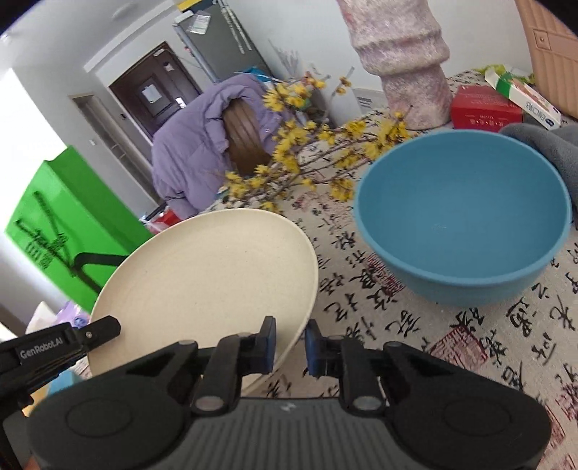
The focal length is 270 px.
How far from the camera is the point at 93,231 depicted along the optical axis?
298mm

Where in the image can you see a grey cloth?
(549, 144)

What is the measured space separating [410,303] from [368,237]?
72 mm

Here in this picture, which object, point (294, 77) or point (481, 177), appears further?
point (294, 77)

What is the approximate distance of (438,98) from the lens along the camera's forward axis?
27.3 cm

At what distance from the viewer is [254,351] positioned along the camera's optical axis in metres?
0.09

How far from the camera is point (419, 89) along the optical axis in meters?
0.27

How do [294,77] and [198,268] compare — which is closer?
[198,268]

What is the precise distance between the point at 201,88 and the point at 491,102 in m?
4.39

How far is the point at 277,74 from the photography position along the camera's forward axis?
2.03 metres

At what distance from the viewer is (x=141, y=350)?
6.36 inches

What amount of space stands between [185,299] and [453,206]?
228 millimetres

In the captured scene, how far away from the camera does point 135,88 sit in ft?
10.10

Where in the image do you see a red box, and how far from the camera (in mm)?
[484,112], 231 mm

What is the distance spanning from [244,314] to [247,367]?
0.285ft

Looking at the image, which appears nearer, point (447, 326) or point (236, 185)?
point (447, 326)

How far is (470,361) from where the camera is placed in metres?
0.13

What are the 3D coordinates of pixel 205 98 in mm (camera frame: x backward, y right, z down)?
(-791, -298, -576)

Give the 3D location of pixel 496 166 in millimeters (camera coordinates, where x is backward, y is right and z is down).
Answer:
(-151, 158, -73)
